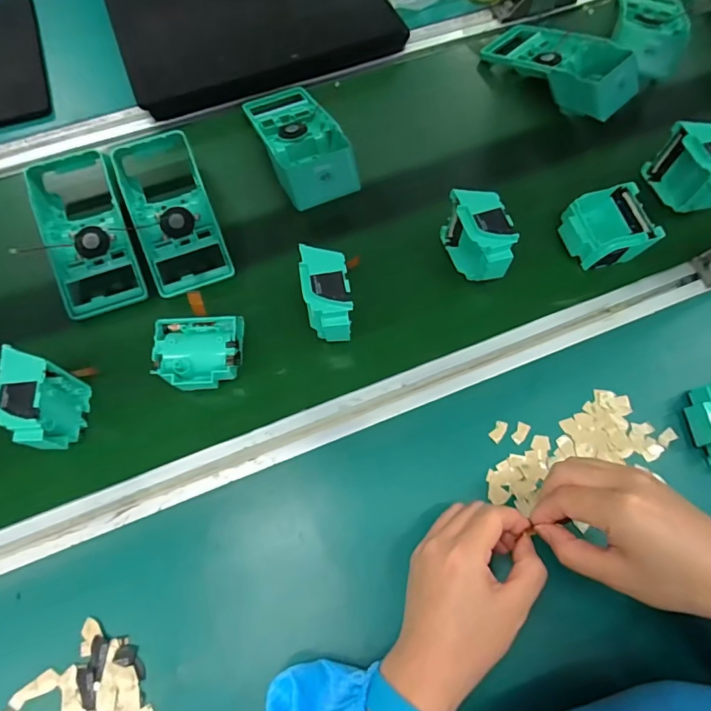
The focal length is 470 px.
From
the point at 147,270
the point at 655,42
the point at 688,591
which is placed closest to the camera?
the point at 688,591

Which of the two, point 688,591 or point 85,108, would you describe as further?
point 85,108

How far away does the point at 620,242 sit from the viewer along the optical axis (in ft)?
1.566

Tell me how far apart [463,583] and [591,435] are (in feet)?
0.677

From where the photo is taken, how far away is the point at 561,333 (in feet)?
1.556

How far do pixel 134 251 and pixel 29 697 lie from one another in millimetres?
388

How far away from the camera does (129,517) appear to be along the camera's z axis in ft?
1.331

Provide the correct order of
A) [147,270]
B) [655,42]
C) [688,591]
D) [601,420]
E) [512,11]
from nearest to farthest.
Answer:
[688,591] → [601,420] → [147,270] → [655,42] → [512,11]

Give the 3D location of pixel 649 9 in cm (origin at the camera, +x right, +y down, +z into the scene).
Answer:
(37.8, -44.5, 60.1)

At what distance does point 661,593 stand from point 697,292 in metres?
0.344

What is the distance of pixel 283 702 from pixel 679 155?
0.622 metres

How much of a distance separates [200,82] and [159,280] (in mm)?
266

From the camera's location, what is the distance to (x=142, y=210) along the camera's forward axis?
499 mm

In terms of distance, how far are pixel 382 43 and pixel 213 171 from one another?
27.6 centimetres

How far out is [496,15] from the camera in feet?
2.087

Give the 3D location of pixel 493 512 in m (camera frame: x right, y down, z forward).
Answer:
(0.098, 0.112, 0.331)

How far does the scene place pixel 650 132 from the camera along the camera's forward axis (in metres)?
0.571

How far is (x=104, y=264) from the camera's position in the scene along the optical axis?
0.487m

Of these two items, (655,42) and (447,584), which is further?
(655,42)

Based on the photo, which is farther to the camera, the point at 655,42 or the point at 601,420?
the point at 655,42

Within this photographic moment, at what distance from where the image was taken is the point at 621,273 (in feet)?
1.638

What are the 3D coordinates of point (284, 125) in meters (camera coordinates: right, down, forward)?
(-0.084, -0.272, 0.552)

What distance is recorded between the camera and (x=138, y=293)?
0.481m
